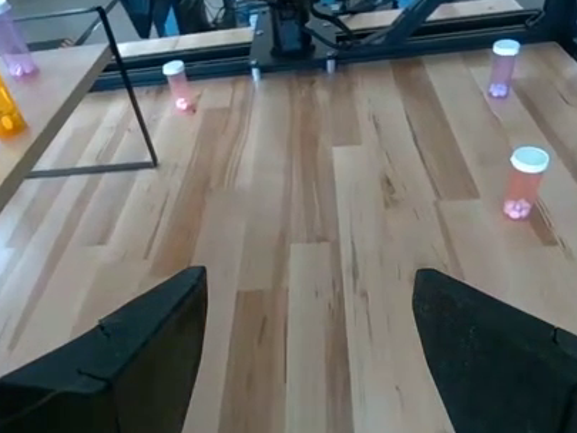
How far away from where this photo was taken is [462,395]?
0.087 m

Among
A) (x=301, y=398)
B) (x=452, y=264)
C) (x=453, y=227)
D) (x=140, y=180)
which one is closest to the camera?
(x=301, y=398)

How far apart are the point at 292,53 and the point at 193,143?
0.210 metres

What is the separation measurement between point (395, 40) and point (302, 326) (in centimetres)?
45.9

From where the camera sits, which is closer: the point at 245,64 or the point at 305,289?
the point at 305,289

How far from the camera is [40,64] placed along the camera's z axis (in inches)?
16.34

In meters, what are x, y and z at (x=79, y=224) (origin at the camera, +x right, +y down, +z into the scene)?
(-0.219, 0.008, 0.476)

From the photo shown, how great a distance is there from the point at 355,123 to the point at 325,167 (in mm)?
89

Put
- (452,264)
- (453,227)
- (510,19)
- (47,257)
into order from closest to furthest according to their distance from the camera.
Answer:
(452,264) → (453,227) → (47,257) → (510,19)

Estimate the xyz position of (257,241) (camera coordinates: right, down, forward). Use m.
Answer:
(-0.029, 0.023, 0.427)

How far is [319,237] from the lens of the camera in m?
0.420

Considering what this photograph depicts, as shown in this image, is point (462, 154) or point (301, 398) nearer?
point (301, 398)

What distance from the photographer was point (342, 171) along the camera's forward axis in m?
0.485

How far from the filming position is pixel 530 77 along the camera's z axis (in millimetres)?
572

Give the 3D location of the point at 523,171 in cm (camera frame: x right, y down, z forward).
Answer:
(18.7, -3.6, 36.9)

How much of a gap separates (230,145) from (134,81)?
25.3 cm

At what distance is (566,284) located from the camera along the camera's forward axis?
1.158ft

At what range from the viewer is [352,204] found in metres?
0.446

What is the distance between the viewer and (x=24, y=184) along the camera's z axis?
1.773 feet

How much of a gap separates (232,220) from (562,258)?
11.26 inches

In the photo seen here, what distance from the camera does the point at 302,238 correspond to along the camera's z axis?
42.1 cm

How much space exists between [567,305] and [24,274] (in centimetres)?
46.5

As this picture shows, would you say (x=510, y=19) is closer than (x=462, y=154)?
No
